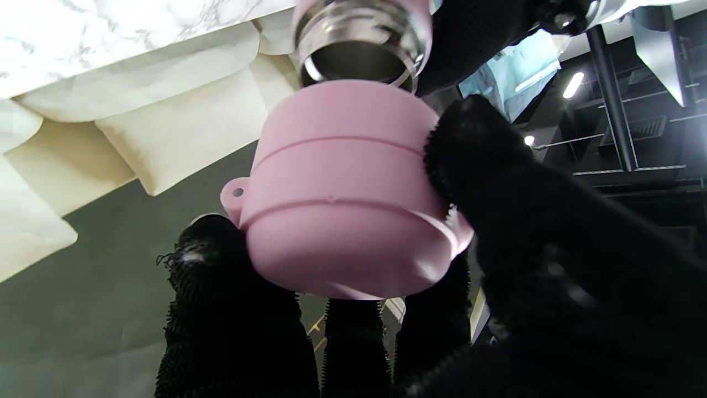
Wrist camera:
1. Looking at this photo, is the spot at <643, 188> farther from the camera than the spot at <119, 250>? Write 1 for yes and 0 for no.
1
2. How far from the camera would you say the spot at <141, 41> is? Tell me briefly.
15 inches.
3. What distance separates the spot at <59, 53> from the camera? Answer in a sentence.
I'd estimate 12 inches.
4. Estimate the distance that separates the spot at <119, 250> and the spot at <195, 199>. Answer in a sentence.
They're about 6 inches apart.
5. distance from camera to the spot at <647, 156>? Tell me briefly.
Roughly 117 inches.
